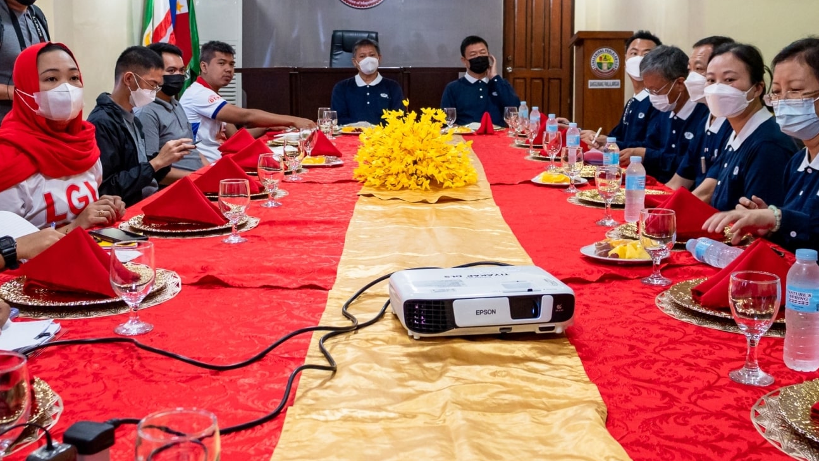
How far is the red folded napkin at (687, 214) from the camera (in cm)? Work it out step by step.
Edges: (661, 202), (721, 237)
Real size ≈ 16.9 cm
Size in the image = sqrt((721 - 661)^2 + (237 - 202)^2) = 69 px
Focal length ≈ 820 px
Distance from the camera = focal length * real size / size in the image = 820 * 16.9 / 69 = 200.8 cm
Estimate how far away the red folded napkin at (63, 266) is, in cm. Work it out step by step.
Edges: (23, 263), (108, 263)
Real size ≈ 15.8 cm
Size in the image = 108 - 23 = 85 px
Distance from the camera = focal length * real size / size in the image = 820 * 15.8 / 85 = 152.4 cm
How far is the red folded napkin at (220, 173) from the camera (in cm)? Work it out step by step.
Edges: (188, 176), (261, 191)
Real size ≈ 22.7 cm
Size in the image = sqrt((261 - 188)^2 + (191 - 176)^2) = 75 px
Distance from the camera = focal length * real size / size in the image = 820 * 22.7 / 75 = 248.2 cm
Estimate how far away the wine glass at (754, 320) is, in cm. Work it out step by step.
Edges: (755, 271), (755, 385)
Real size ≈ 16.6 cm
Size in the image = 385 - 271 = 114 px
Distance from the camera = focal length * real size / size in the image = 820 * 16.6 / 114 = 119.4 cm
